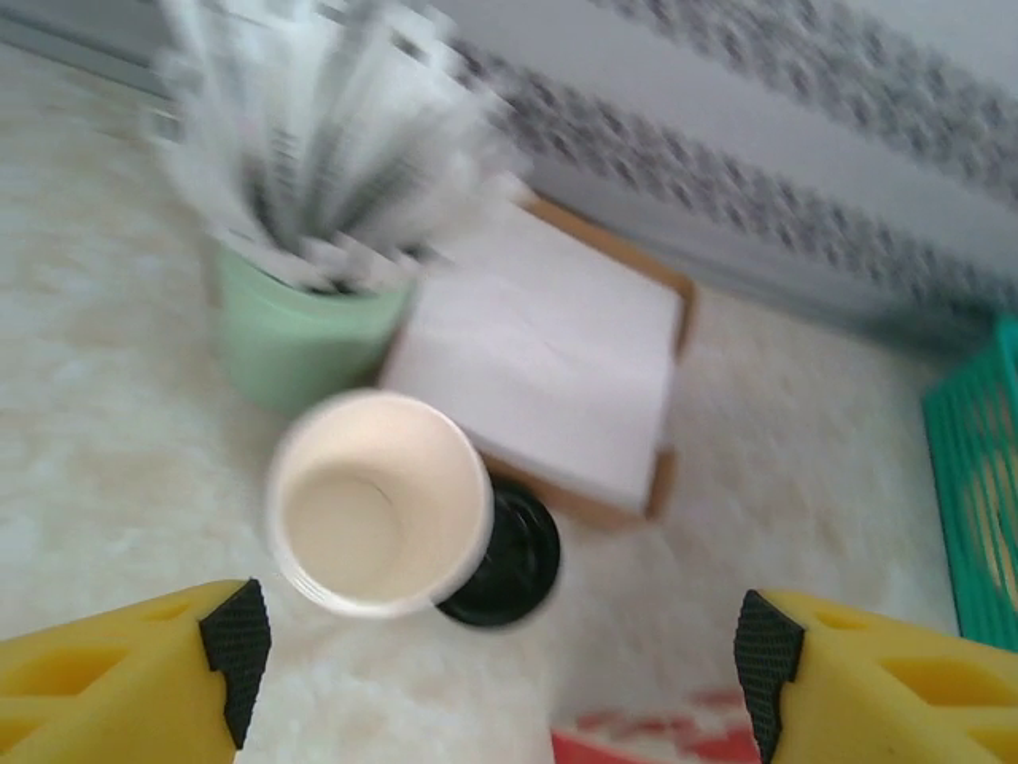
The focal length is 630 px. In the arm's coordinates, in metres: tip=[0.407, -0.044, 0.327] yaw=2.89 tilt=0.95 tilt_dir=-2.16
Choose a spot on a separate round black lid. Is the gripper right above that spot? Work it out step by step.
Separate round black lid: at (506, 559)
Where the gripper would land: (275, 649)
Error right in the image ≈ 0.132 m
Error up in the image ≈ 0.056 m
Image right, in the arm's axes = (cos(yaw), sin(yaw)) = (cos(2.89), sin(2.89)) = (-0.969, 0.249)
Image up, in the arm's axes = (-sin(yaw), cos(yaw)) = (-0.249, -0.969)
Move = error right × image right + error up × image up = 0.132 × (-0.969, 0.249) + 0.056 × (-0.249, -0.969) = (-0.142, -0.021) m
Goal = tip + move = (0.407, -0.044) + (-0.142, -0.021) = (0.265, -0.065) m
Distance to move = √((-0.142)² + (-0.021)²) = 0.144 m
Lined up (within 0.02 m)? 0.144 ≥ 0.02, so no
